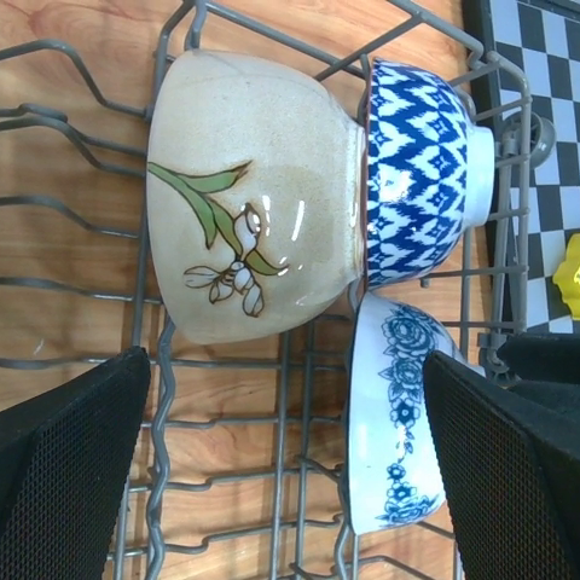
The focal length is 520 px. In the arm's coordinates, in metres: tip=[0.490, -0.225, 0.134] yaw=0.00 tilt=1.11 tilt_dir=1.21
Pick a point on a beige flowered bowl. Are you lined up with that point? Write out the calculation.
Beige flowered bowl: pixel (248, 193)
Going straight down, the gripper lands at: (142, 356)
Error right in the picture: about -0.007 m, ignoring height (the point only appears right of the landing spot because of the viewpoint)
Error up in the picture: about 0.050 m
Picture right, in the arm's axes = (cos(yaw), sin(yaw)) = (cos(0.00), sin(0.00)) = (1.000, 0.000)
Picture up, in the arm's axes = (-sin(yaw), cos(yaw)) = (0.000, 1.000)
Move = error right * picture right + error up * picture up = -0.007 * (1.000, 0.000) + 0.050 * (0.000, 1.000) = (-0.007, 0.050) m
New position = tip + move = (0.490, -0.225) + (-0.007, 0.050) = (0.483, -0.175) m
Distance to move = sqrt((-0.007)^2 + 0.050^2) = 0.050 m
Lined up (within 0.02 m)? 0.050 >= 0.02, so no
